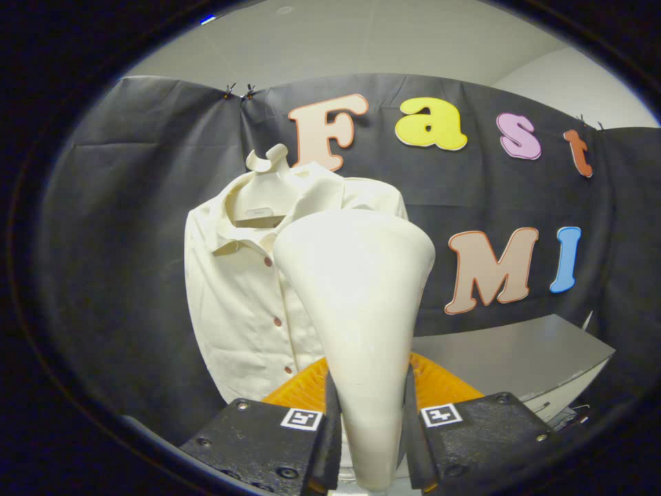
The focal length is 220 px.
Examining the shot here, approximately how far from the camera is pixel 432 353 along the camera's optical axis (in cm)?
41.0

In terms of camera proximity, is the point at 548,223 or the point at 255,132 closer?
the point at 548,223

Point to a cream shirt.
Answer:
(245,288)

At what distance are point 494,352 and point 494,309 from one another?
0.306m

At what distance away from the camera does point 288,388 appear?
0.291 feet

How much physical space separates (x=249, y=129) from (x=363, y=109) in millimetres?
437

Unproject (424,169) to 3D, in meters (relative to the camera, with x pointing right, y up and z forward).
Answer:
(0.268, 0.272, 0.581)

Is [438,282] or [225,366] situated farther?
[438,282]

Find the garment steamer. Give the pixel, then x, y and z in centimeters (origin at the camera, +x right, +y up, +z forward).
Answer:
(359, 304), at (1.3, -3.0, 10.0)

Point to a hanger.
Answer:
[268,162]

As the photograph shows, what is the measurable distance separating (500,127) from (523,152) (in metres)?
0.130

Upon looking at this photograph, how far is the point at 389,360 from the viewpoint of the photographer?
91 millimetres

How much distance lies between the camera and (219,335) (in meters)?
0.339

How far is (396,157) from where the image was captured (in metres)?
0.598

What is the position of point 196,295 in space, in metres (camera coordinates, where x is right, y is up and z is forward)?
(-0.259, -0.098, 0.353)

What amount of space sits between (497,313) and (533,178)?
0.572 meters

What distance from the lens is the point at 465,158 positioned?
1.776ft

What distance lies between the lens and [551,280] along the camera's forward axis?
49.5 centimetres

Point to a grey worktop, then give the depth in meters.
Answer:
[514,357], 0.290 meters

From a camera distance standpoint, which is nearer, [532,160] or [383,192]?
[383,192]

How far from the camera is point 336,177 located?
12.22 inches
